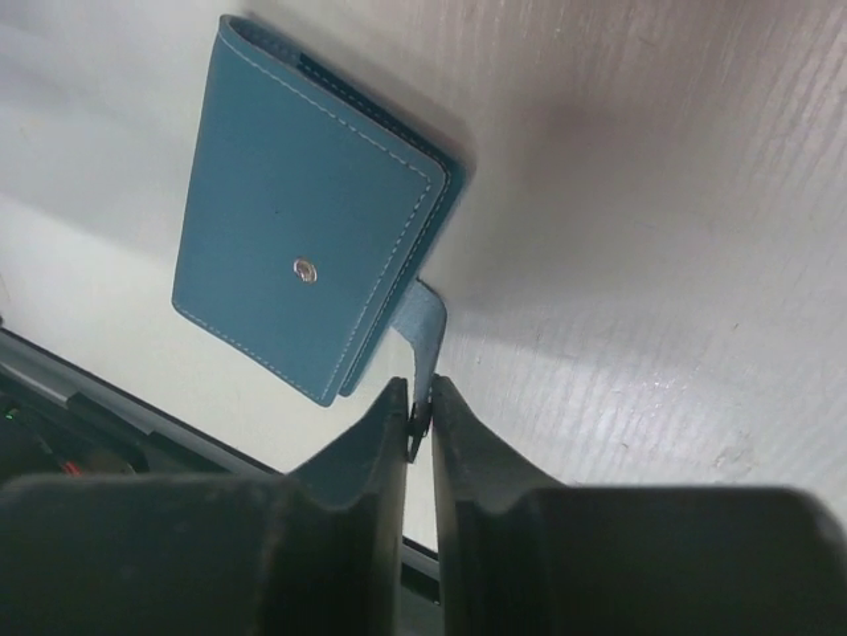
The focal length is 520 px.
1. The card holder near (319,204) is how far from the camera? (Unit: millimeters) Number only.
140
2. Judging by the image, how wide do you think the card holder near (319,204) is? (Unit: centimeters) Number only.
7
